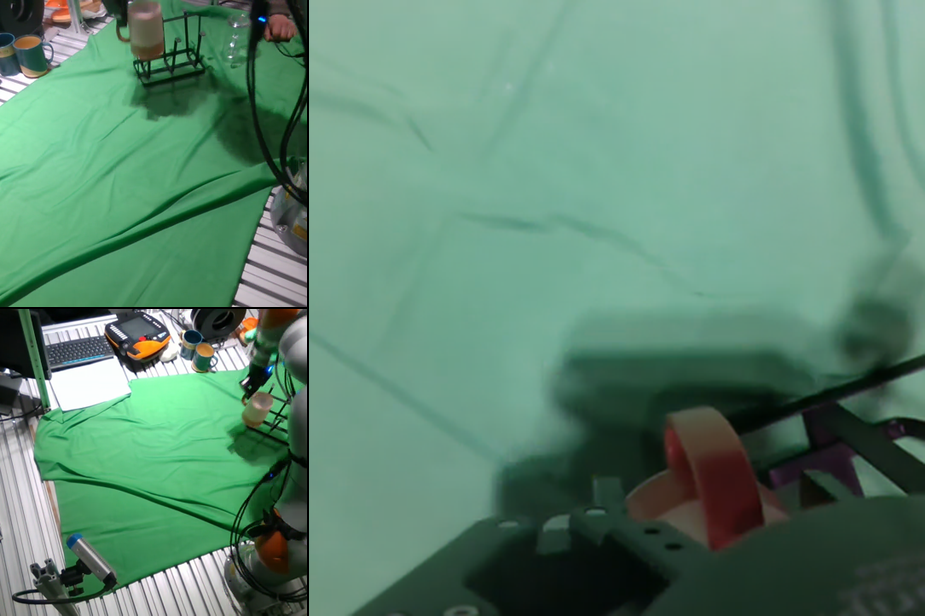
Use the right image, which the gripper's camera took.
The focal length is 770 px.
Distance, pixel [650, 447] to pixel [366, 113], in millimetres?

About 179 millimetres

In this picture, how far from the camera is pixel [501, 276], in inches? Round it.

About 12 inches

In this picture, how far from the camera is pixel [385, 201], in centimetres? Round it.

About 31 centimetres

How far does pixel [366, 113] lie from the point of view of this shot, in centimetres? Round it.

About 30 centimetres

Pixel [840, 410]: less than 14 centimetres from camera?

No

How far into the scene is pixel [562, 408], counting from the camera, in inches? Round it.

About 13 inches

